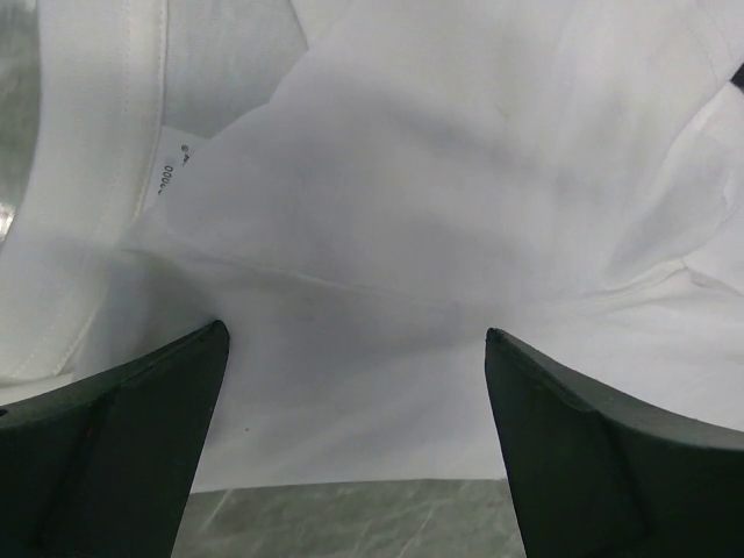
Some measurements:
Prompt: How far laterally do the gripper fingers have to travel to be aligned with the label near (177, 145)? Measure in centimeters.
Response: Left 4.9 centimeters

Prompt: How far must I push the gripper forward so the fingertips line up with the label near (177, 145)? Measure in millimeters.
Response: 29 millimeters

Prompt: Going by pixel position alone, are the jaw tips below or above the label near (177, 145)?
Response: Below

